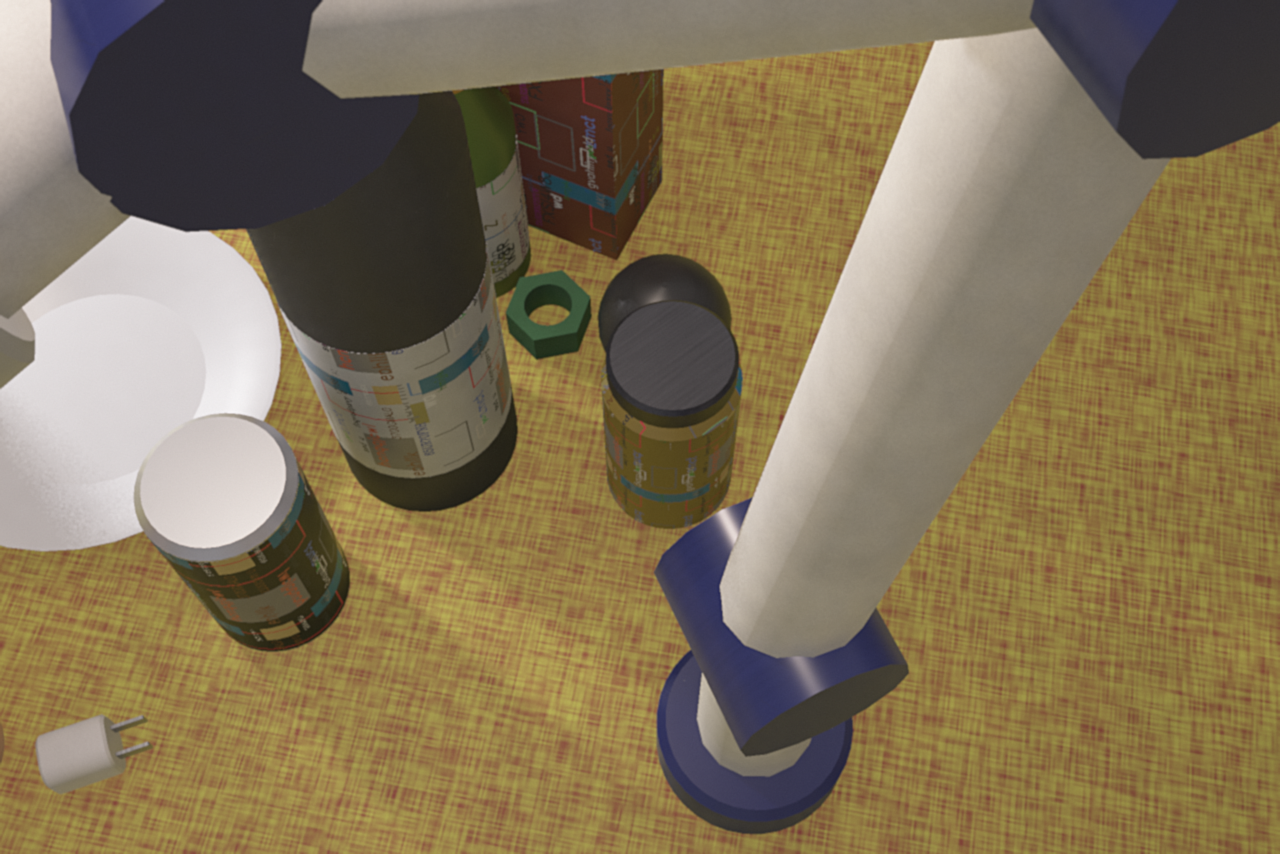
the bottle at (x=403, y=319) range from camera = 0.542 m
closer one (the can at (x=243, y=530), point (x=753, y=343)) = The can at (x=243, y=530)
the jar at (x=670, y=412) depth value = 0.586 m
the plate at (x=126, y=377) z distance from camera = 0.728 m
